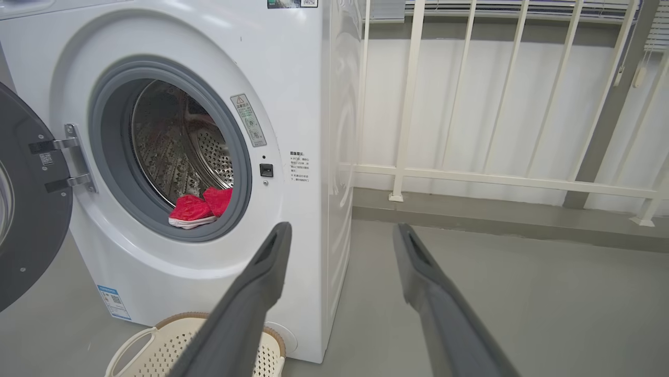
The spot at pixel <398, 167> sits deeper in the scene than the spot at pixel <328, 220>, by 71.3 cm.
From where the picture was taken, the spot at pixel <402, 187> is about 132.4 cm away.
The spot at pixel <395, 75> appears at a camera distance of 108.8 cm.
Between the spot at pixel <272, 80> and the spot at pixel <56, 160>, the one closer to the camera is the spot at pixel <272, 80>.
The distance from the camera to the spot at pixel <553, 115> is 108.1 cm.
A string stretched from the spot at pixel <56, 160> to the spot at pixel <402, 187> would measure 123.6 cm.
